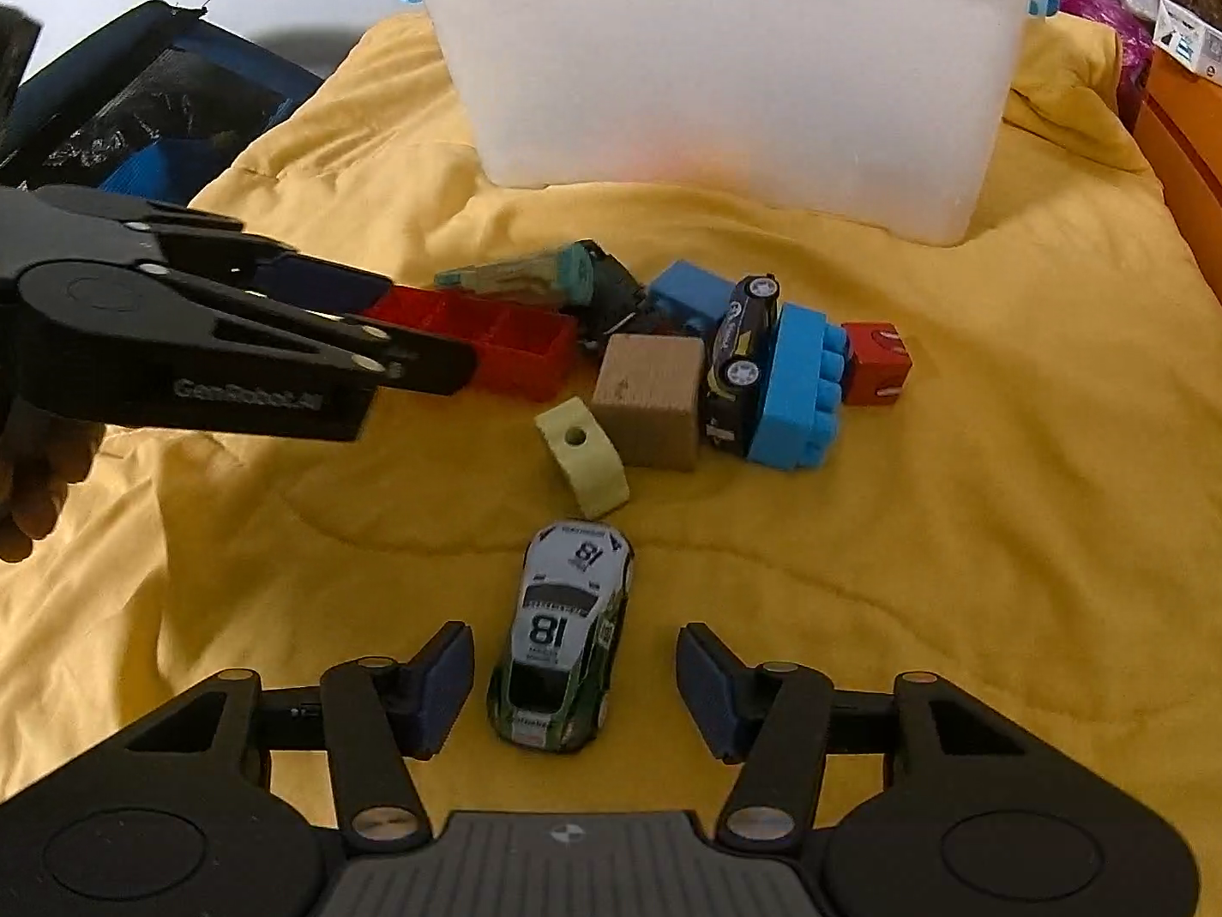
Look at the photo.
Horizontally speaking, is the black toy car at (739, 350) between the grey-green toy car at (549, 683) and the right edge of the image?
yes
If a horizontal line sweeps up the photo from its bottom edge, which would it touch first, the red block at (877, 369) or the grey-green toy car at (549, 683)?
the grey-green toy car
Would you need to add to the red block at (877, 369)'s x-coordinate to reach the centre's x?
no
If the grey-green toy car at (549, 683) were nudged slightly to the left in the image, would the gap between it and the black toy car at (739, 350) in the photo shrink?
no
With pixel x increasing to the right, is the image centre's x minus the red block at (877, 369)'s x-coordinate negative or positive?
negative
